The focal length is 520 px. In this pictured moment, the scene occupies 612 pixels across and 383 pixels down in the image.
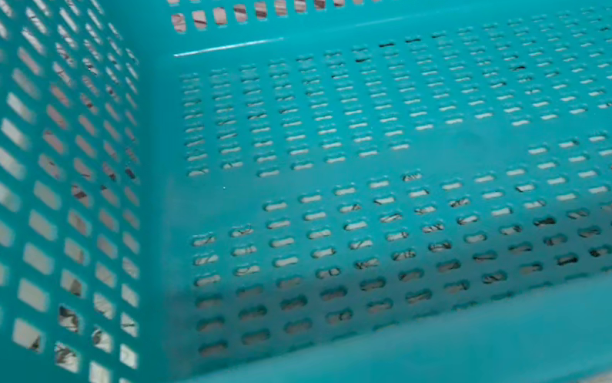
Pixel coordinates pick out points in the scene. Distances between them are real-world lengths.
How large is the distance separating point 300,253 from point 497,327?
14.1 cm

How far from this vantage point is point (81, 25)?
22.0cm

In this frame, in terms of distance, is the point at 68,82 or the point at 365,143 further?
the point at 365,143

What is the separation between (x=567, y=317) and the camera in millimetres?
68

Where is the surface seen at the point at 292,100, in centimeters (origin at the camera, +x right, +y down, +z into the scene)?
(-0.5, -4.1, 26.4)

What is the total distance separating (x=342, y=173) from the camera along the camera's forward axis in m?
0.231

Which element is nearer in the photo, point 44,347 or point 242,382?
point 242,382

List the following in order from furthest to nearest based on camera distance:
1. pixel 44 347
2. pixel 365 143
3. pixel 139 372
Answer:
1. pixel 365 143
2. pixel 139 372
3. pixel 44 347

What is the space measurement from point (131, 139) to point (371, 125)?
106 millimetres

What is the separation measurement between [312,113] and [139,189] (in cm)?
8.7

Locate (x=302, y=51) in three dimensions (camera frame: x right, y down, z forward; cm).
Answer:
(0.0, -6.9, 28.5)

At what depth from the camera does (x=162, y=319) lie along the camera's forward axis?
189 millimetres

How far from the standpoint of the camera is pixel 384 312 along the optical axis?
0.186 metres

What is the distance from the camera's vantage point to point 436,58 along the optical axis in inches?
10.88

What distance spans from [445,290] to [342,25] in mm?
157

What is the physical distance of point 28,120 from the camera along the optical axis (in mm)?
160

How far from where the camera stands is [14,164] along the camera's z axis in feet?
0.482

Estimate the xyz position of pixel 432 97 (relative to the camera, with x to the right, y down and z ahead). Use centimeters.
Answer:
(6.4, -4.3, 25.7)

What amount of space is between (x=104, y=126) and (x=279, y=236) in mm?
77

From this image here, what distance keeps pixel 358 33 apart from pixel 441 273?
146mm

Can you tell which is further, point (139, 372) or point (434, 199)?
point (434, 199)

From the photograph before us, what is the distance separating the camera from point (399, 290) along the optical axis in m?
0.191

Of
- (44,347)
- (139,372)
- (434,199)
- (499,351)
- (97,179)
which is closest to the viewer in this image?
(499,351)
